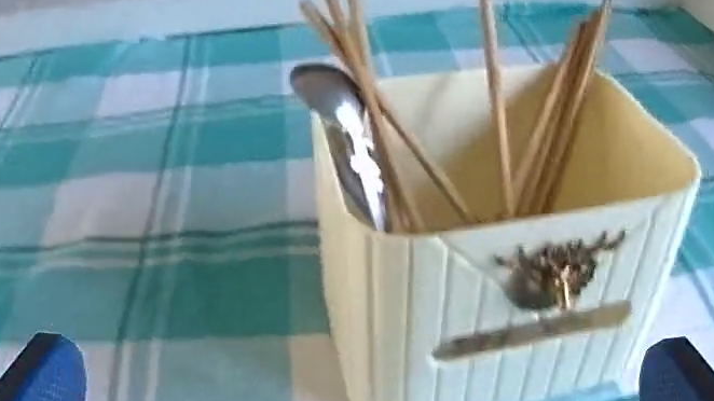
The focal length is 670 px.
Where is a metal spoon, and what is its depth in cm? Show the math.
Pixel: (324, 86)
Edge pixels: (313, 64), (388, 217)
Size in the image = √((388 - 313)² + (217 - 64)²) = 170 px
Actual size ≈ 8.3 cm
Distance from the camera = focal length · actual size / size in the image = 670 · 8.3 / 170 = 32.7 cm
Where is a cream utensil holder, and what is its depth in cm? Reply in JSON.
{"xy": [431, 340], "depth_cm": 26.7}
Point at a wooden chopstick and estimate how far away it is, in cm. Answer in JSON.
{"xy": [498, 106], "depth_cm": 33.1}
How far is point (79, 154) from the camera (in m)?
0.515
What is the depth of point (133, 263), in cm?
40.6
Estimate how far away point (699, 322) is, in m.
0.348
